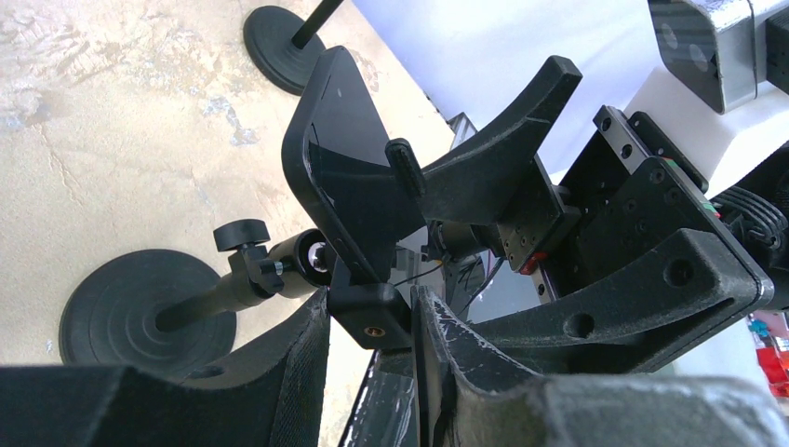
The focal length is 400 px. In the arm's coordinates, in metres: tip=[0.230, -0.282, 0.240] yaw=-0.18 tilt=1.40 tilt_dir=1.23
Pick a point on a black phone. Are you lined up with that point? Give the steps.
Black phone: pixel (360, 207)
Spot straight below the gripper: (379, 294)
Error right in the picture ≈ -0.024 m
Error up in the picture ≈ 0.019 m
Picture right, in the arm's axes = (cos(yaw), sin(yaw)) = (cos(-0.18), sin(-0.18)) = (0.984, -0.179)
Picture up, in the arm's axes = (-sin(yaw), cos(yaw)) = (0.179, 0.984)
Move = error right · picture right + error up · picture up = -0.024 · (0.984, -0.179) + 0.019 · (0.179, 0.984) = (-0.020, 0.023) m
New position = tip + move = (0.230, -0.282) + (-0.020, 0.023) = (0.210, -0.259) m
Distance to move = √((-0.020)² + 0.023²) = 0.030 m
Lined up (within 0.02 m)? 0.030 ≥ 0.02, so no
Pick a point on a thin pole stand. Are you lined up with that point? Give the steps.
Thin pole stand: pixel (283, 42)
Spot straight below the gripper: (379, 294)
Error right in the picture ≈ 0.015 m, ignoring height (the point only appears left of the landing spot because of the viewpoint)
Error up in the picture ≈ 0.360 m
Picture right, in the arm's axes = (cos(yaw), sin(yaw)) = (cos(-0.18), sin(-0.18)) = (0.984, -0.179)
Picture up, in the arm's axes = (-sin(yaw), cos(yaw)) = (0.179, 0.984)
Move = error right · picture right + error up · picture up = 0.015 · (0.984, -0.179) + 0.360 · (0.179, 0.984) = (0.079, 0.352) m
New position = tip + move = (0.230, -0.282) + (0.079, 0.352) = (0.309, 0.070) m
Distance to move = √(0.079² + 0.352²) = 0.361 m
Lined up (within 0.02 m)? 0.361 ≥ 0.02, so no
